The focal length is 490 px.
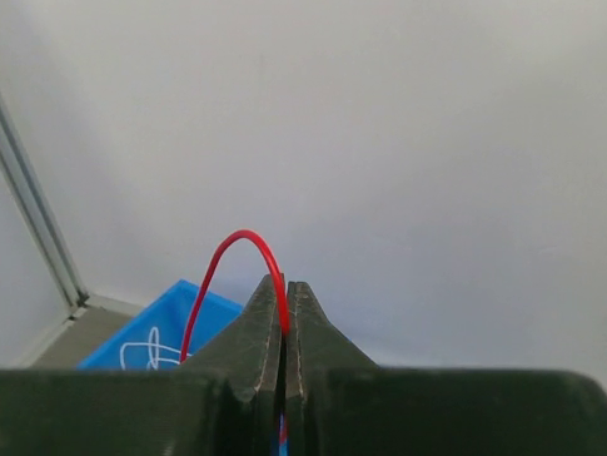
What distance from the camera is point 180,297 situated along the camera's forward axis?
0.621 meters

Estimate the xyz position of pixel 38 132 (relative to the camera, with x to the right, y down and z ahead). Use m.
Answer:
(-0.351, -0.127, 0.638)

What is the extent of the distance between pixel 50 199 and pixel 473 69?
23.62 inches

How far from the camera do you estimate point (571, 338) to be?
0.523 meters

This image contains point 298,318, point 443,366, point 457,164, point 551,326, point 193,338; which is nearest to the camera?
point 298,318

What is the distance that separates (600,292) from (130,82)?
0.536 metres

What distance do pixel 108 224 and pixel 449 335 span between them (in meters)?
0.486

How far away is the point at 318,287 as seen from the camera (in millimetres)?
614

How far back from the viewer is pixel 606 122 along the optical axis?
397 mm

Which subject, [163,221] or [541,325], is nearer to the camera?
[541,325]

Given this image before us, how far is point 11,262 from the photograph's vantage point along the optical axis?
695 mm

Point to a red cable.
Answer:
(245,233)

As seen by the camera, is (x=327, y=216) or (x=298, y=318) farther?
(x=327, y=216)

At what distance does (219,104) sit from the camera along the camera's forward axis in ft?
1.692

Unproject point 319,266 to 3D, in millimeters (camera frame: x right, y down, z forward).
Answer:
(19, 46, 593)

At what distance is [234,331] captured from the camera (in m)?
0.100

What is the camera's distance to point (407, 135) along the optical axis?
0.462 meters

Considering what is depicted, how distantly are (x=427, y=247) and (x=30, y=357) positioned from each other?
23.09 inches
